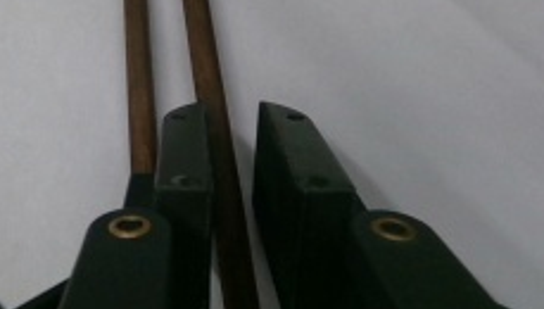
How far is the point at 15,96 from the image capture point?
11.0 cm

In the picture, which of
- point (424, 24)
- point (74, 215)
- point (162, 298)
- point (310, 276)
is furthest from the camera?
point (424, 24)

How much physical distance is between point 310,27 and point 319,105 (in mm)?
20

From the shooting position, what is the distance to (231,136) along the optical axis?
3.72 inches

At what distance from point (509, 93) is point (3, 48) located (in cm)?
11.5

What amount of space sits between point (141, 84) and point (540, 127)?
0.283 feet

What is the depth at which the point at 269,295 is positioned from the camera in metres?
0.088

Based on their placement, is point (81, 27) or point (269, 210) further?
point (81, 27)

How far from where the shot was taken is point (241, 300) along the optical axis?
0.279 ft

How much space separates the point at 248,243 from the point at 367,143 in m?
0.040

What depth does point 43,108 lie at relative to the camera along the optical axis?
110 mm

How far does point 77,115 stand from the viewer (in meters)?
0.110

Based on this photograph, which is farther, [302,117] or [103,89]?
[103,89]

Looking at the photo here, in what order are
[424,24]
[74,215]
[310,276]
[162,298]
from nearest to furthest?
[162,298], [310,276], [74,215], [424,24]

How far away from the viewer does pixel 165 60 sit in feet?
0.382

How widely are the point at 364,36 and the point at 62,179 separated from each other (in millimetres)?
75

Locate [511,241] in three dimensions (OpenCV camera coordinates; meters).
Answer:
(0.046, 0.017, 0.113)

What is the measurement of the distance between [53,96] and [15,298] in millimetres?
44

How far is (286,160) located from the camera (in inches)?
3.06

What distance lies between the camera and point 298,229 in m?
0.074

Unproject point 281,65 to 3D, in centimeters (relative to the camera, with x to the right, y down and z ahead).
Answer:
(0.2, -2.0, 11.9)

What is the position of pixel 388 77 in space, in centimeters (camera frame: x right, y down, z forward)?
(2.5, -1.7, 12.1)

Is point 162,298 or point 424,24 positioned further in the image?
point 424,24
